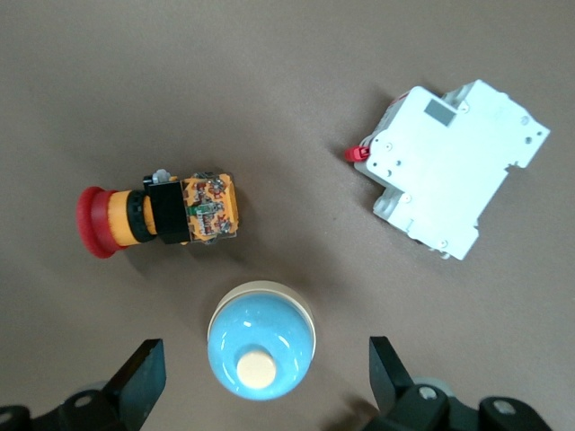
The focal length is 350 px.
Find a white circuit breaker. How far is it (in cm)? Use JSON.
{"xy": [440, 153], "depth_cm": 16.2}
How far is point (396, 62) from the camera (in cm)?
18.9
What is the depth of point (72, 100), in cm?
19.3
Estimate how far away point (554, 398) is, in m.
0.217
